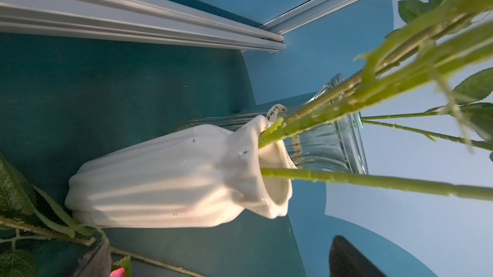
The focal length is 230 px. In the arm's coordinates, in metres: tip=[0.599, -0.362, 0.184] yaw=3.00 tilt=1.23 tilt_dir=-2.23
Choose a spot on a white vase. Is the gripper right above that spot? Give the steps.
White vase: at (183, 180)
Going straight down, the gripper lands at: (55, 239)
Offset right in the image ≈ 0.012 m
Offset up in the image ≈ 0.028 m
Image right, in the arm's axes = (cos(yaw), sin(yaw)) = (cos(3.00), sin(3.00)) = (-0.990, 0.141)
Image up, in the arm's axes = (-sin(yaw), cos(yaw)) = (-0.141, -0.990)
Move = offset right × image right + offset up × image up = 0.012 × (-0.990, 0.141) + 0.028 × (-0.141, -0.990) = (-0.016, -0.026) m
New position = tip + move = (0.599, -0.362) + (-0.016, -0.026) = (0.583, -0.388) m
Length of the move = √((-0.016)² + (-0.026)²) = 0.031 m
Lined up (within 0.02 m)? 0.031 ≥ 0.02, so no
